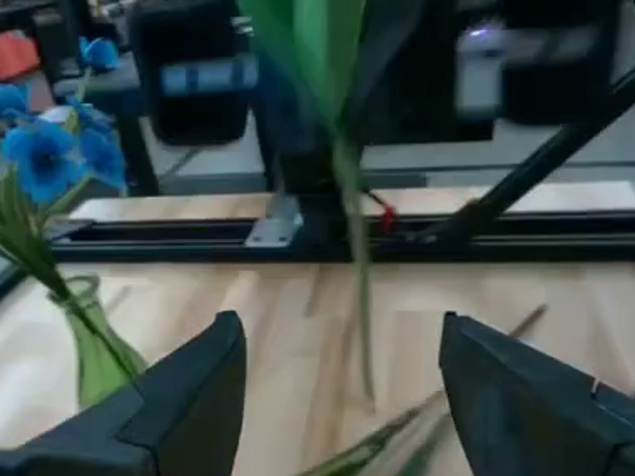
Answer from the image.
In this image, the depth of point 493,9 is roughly 201 mm.
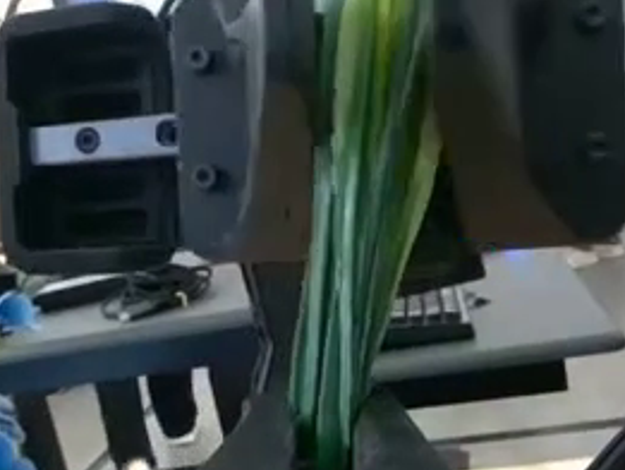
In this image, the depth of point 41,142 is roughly 180 mm.
